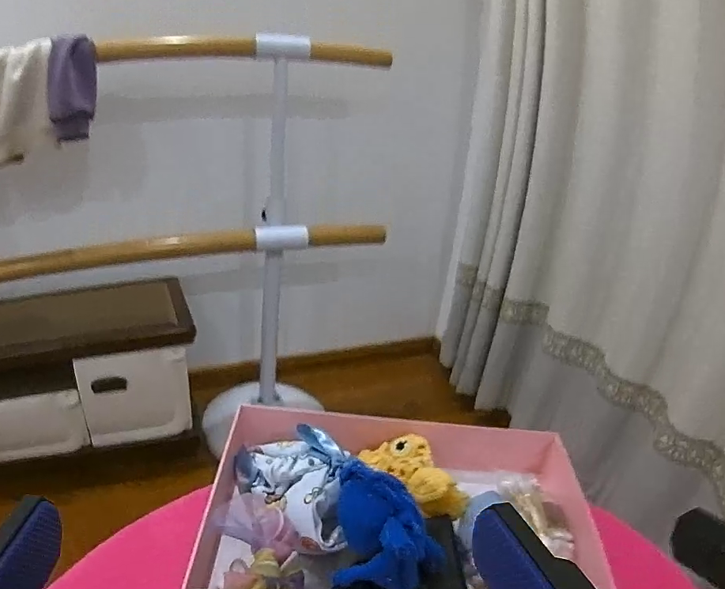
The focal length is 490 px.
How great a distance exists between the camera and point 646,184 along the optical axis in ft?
3.656

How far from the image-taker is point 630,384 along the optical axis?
46.49 inches

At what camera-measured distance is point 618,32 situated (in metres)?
1.100

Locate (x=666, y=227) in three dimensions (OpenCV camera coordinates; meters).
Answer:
(0.751, -0.181, 1.053)

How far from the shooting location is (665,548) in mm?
1042

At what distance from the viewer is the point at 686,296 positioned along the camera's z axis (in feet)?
3.478

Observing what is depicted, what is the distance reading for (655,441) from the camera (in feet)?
3.713

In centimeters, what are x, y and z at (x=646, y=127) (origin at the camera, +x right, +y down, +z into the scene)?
(74.4, -43.7, 108.2)

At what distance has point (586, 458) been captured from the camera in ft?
4.434

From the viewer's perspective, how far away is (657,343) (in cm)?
112.7

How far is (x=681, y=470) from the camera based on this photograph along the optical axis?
1010mm
